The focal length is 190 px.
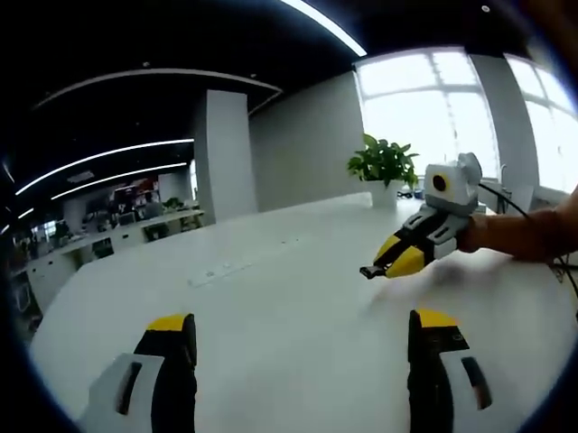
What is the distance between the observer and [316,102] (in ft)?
7.880

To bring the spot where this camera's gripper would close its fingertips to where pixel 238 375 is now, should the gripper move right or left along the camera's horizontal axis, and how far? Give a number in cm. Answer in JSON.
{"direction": "left", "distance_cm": 4.8}

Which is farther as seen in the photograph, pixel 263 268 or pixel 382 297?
pixel 263 268

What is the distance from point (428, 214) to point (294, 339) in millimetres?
238

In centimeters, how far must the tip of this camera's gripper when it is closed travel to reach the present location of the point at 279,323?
9.1

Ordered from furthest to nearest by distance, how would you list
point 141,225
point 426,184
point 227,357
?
point 141,225 > point 426,184 > point 227,357

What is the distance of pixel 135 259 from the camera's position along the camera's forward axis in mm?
436

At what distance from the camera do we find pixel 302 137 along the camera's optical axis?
2724mm

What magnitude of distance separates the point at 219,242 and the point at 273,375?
1.570ft

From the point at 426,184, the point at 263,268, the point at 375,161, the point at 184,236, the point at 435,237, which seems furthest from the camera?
the point at 375,161

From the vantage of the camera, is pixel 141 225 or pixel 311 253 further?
pixel 141 225

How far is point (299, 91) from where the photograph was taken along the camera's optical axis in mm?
2510

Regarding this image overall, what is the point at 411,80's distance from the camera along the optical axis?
4.977 feet

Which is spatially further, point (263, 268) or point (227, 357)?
point (263, 268)

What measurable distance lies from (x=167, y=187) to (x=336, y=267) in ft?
18.777

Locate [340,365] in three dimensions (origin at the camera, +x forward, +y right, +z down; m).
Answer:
(0.127, 0.035, 0.116)

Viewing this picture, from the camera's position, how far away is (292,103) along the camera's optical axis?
266.7cm

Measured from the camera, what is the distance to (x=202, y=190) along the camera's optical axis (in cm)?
256.0

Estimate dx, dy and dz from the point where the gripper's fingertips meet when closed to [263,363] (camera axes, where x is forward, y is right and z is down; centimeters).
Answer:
(1.1, -2.8, 7.1)

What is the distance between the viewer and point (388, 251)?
224 millimetres

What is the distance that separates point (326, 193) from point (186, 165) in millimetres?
4502

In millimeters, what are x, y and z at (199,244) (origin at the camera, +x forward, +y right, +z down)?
(549, -314, 54)

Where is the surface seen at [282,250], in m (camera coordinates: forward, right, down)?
(0.425, -0.035, 0.053)

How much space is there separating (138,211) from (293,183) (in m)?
3.239

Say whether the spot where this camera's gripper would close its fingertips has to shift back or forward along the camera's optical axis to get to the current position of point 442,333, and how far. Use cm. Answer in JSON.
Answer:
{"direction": "back", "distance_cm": 6.5}

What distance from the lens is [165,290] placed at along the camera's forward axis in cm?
26.5

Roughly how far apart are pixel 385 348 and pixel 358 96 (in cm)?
270.2
